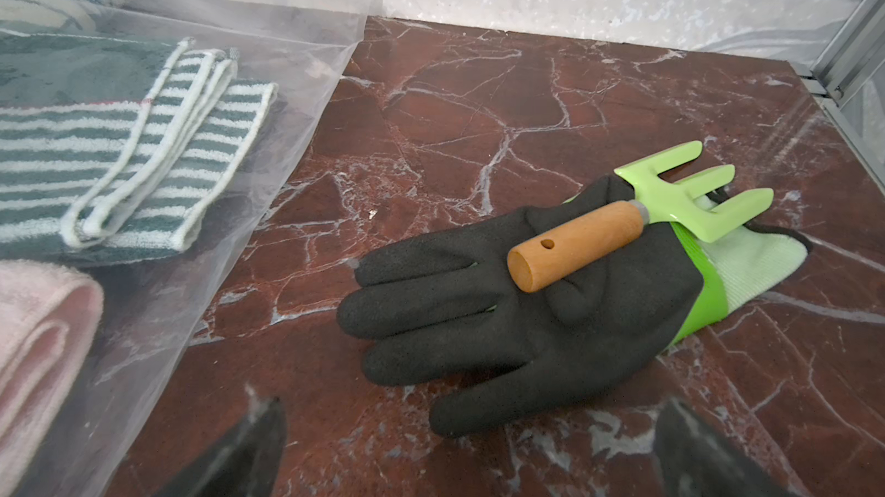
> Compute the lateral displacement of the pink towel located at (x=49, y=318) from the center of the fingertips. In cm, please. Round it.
left 18 cm
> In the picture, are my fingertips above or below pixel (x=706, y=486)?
above
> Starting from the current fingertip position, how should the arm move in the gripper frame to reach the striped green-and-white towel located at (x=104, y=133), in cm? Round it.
left 23 cm, then up 2 cm, then forward 16 cm
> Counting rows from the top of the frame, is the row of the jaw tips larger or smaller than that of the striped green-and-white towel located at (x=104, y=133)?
larger
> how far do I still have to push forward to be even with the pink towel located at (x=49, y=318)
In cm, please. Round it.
about 6 cm
